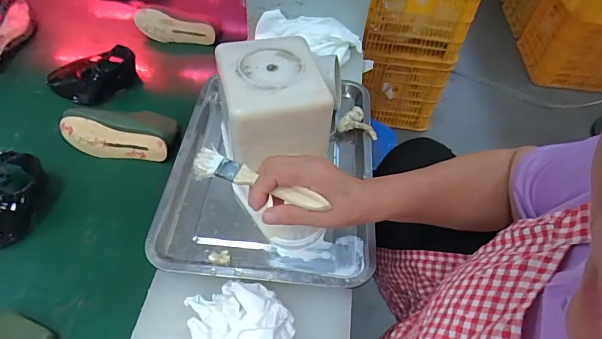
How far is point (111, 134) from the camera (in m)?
0.635
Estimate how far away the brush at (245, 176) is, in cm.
39.5
